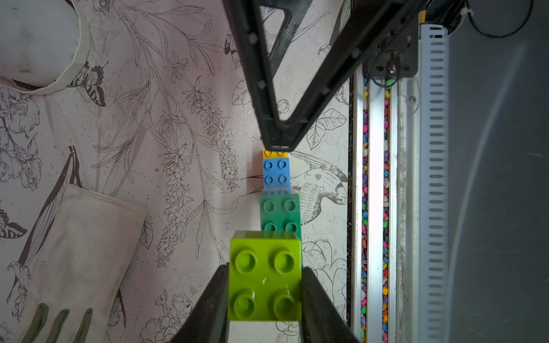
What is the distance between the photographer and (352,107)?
0.28 m

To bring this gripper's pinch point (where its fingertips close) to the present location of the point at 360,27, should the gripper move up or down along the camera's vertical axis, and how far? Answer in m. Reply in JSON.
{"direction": "up", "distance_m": 0.093}

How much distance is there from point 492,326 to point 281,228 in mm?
360

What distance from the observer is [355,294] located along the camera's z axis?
0.28m

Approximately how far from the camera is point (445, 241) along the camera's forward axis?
0.884 ft

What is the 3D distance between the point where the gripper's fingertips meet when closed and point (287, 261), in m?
0.02

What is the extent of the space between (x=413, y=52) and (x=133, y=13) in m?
0.42

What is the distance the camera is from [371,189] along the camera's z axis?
10.91 inches

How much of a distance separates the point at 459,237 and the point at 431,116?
16.3 cm

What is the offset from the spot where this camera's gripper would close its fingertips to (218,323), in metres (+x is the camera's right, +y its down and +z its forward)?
(-0.017, 0.001, -0.026)

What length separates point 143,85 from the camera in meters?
0.30

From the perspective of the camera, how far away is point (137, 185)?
294mm

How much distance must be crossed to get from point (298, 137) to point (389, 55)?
0.893 feet

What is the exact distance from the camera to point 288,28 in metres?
0.15

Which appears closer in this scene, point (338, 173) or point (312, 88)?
point (312, 88)

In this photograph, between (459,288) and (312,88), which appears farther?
(459,288)

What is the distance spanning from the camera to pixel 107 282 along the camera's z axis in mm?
287

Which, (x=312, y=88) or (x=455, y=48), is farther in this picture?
(x=455, y=48)

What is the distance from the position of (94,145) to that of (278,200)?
318 millimetres

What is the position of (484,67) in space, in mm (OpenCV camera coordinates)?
(308, -134, 270)

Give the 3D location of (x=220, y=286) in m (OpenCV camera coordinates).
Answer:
(-0.018, 0.044, 0.077)

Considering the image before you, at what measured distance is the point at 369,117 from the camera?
11.03 inches

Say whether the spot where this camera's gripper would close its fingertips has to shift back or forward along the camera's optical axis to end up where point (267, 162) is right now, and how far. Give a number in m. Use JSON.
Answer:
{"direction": "forward", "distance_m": 0.130}

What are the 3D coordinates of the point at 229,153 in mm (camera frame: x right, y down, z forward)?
(-54, -22, 289)
